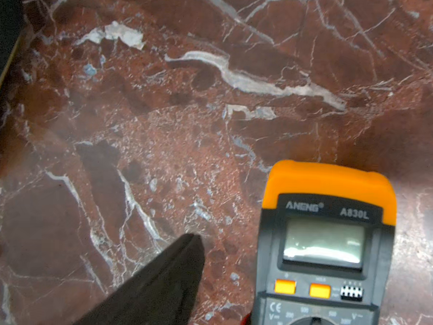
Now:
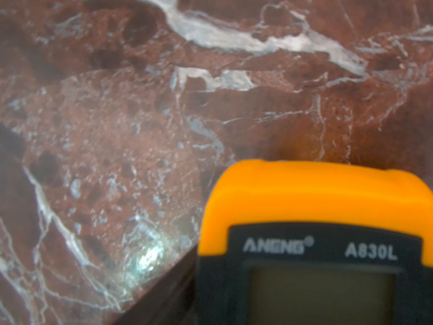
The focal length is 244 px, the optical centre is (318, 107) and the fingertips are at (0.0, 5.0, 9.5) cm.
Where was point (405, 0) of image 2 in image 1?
[368, 66]
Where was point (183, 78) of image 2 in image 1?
[230, 111]
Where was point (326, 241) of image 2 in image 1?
[330, 206]
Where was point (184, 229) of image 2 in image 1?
[227, 211]
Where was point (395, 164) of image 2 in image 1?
[365, 166]
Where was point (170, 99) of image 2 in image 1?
[222, 124]
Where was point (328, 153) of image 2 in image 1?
[323, 159]
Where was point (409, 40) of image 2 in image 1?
[371, 89]
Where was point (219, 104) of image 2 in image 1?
[253, 128]
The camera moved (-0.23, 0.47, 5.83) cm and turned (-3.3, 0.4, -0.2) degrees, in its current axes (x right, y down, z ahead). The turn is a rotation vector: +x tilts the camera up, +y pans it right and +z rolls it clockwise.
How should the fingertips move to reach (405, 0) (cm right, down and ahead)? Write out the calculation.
Match in image 1: (368, 66)
Lens distortion: small
With the camera's turn undone = (368, 66) rotated by (3.3, -0.4, 0.2) degrees = (367, 52)
Parallax in y = 52 - 0 = 52 px
Pixels from centre = 52 - 107 = -55 px
Depth = (focal length * move down - pixels from centre * move ahead) / parallax = (244 * 0.47 - (-55) * 5.83) / 52 = (114.68 - (-320.65)) / 52 = 435.33 / 52 = 8.4 cm
Right of the camera ≈ 3.0 cm
Down from the camera ≈ -3.4 cm
From the fingertips = (right, down, depth) - fingertips = (3.0, -3.4, 8.4) - (0.0, 5.0, 9.5) = (3.0, -8.4, -1.1) cm
If I closed now, would that point be between the fingertips? no
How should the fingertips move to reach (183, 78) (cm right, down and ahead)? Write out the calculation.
Match in image 1: (230, 111)
Lens distortion: small
With the camera's turn undone = (230, 111) rotated by (3.3, -0.4, 0.2) degrees = (228, 97)
Parallax in x = 228 - 183 = 45 px
Pixels from centre = 228 - 318 = -90 px
Depth = (focal length * move right - pixels from centre * move ahead) / parallax = (244 * (-0.23) - (-90) * 5.83) / 45 = (-56.12 - (-524.7)) / 45 = 468.58 / 45 = 10.4 cm
Right of the camera = (x - centre x) * depth / focal length = (183 - 318) * 10.4 / 244 = -5.8 cm
Down from the camera = (y - centre y) * depth / focal length = (78 - 107) * 10.4 / 244 = -1.2 cm
From the fingertips = (right, down, depth) - fingertips = (-5.8, -1.2, 10.4) - (0.0, 5.0, 9.5) = (-5.8, -6.2, 0.9) cm
If I closed now, would that point be between the fingertips? no
